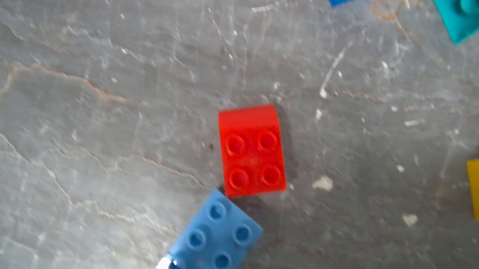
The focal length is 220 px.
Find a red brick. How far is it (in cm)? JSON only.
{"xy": [252, 149], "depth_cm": 11.3}
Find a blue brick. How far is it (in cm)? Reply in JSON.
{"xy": [209, 258], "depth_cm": 10.8}
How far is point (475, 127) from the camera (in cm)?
12.7
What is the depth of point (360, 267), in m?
0.12
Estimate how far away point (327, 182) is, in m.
0.13
